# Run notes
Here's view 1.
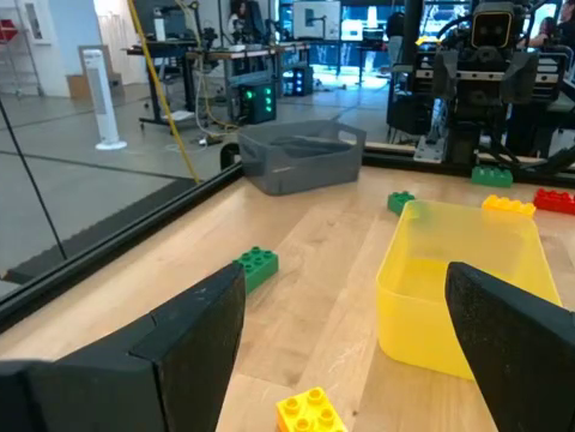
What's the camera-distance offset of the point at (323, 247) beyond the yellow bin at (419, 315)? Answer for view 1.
19.8 centimeters
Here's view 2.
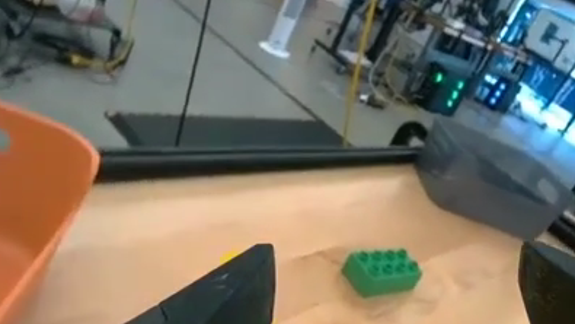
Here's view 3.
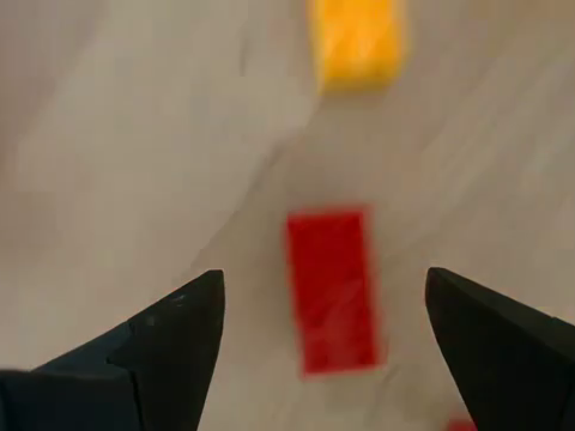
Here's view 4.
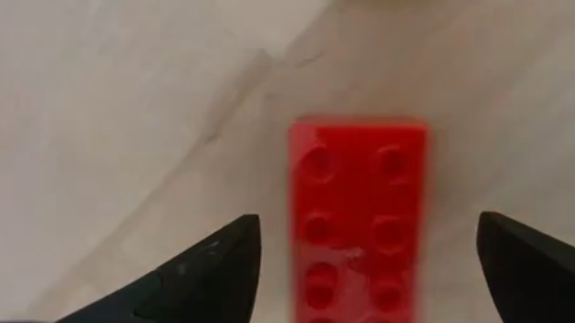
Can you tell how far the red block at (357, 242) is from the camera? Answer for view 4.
9.4 centimeters
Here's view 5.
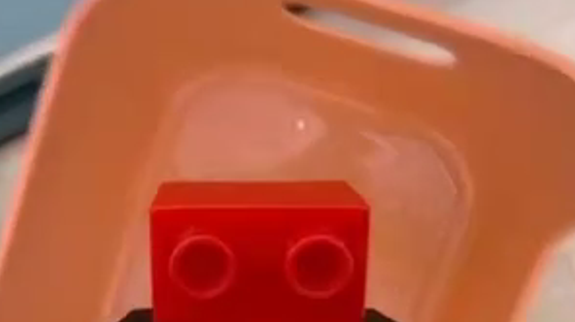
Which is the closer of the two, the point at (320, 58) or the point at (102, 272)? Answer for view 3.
The point at (320, 58)
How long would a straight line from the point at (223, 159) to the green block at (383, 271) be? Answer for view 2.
17.1 centimeters
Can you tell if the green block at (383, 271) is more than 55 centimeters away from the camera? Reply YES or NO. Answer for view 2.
NO
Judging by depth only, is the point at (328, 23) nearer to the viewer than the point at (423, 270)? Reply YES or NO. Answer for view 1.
NO
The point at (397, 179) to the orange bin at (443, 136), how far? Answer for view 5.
2.0 centimeters
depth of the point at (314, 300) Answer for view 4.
9.9 centimeters
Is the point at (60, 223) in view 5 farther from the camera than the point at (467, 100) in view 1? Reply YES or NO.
NO
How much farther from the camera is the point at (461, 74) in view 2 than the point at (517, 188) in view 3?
378.6 centimeters
